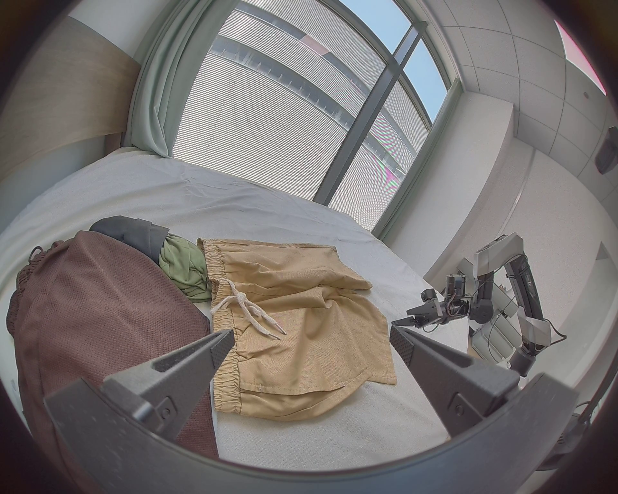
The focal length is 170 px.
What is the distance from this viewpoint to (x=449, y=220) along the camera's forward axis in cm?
160.4

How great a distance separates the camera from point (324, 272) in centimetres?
36.0

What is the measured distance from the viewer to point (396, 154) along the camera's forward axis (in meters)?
1.65

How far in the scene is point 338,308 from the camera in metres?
0.35

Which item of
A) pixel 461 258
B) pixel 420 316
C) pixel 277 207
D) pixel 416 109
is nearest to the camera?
pixel 420 316

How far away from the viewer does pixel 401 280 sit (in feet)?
2.52

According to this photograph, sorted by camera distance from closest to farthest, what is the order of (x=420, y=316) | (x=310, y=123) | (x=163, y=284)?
1. (x=163, y=284)
2. (x=420, y=316)
3. (x=310, y=123)

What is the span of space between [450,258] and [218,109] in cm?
303.2

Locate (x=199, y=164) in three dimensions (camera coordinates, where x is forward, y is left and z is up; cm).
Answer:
(91.6, 72.9, 55.2)

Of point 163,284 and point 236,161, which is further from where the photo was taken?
point 236,161

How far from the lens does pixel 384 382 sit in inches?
9.64

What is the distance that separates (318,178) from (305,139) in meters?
0.39

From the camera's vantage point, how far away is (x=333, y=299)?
37.6 cm

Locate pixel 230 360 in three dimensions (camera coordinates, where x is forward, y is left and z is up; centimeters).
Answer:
(16.4, 9.4, -13.6)

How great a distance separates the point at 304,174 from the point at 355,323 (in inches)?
52.69

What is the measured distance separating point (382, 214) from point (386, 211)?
0.221 feet

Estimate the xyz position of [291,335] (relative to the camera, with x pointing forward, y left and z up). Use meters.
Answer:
(0.222, 0.025, -0.127)

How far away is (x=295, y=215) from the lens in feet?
2.79

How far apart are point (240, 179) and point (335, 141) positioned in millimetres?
946

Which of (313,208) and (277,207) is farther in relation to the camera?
(313,208)

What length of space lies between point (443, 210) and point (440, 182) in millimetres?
360

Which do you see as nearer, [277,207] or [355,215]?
[277,207]

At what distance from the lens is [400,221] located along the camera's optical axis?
6.615 ft
